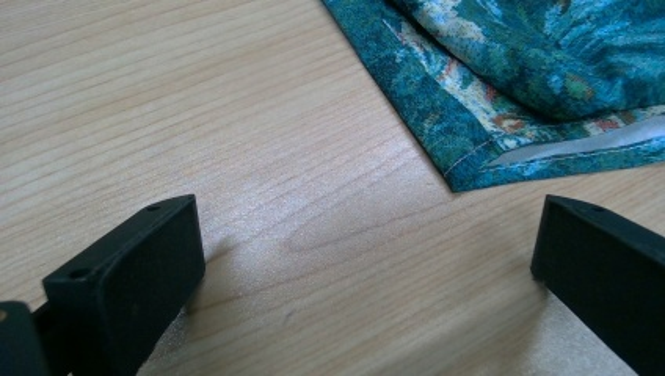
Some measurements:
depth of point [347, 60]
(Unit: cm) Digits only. 13.2
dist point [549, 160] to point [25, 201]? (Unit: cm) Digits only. 16.7
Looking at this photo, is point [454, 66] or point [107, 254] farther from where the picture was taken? point [454, 66]
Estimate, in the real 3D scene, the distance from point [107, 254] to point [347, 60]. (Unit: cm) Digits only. 10.6
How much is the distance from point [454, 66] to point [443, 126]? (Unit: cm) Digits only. 3.1
